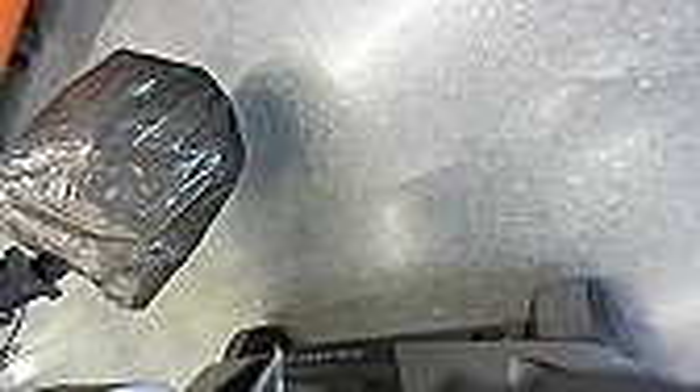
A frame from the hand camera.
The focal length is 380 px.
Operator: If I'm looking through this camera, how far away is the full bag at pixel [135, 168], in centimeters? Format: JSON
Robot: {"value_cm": 46.9}
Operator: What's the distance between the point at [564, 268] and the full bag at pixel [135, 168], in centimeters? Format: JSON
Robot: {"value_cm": 55.7}
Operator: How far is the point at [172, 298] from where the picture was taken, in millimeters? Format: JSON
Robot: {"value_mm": 1011}
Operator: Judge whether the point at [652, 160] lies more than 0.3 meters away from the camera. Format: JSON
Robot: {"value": true}
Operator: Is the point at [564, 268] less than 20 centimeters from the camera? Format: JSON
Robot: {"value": false}
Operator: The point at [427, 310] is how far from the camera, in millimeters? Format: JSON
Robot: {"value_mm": 603}
